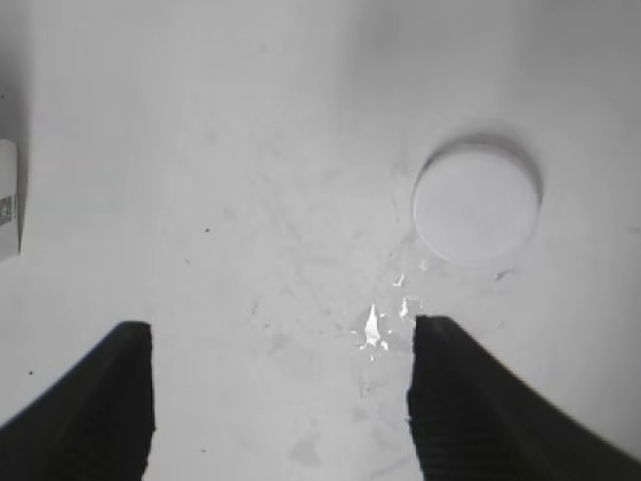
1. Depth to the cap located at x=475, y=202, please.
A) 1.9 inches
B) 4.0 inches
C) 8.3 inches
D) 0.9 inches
C)
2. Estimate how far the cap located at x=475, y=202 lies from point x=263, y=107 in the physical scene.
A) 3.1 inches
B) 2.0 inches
A)
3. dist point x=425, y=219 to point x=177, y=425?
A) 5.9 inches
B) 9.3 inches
A)
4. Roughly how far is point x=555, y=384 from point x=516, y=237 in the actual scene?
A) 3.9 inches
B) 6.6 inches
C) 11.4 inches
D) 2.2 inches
D)
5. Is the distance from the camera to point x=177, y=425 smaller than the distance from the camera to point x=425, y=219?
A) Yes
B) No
B)
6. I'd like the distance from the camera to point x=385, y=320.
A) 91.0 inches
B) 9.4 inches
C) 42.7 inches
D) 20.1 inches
B)
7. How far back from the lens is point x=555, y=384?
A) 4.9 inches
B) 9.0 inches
B)
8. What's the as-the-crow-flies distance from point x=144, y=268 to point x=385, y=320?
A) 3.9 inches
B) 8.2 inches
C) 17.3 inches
A)
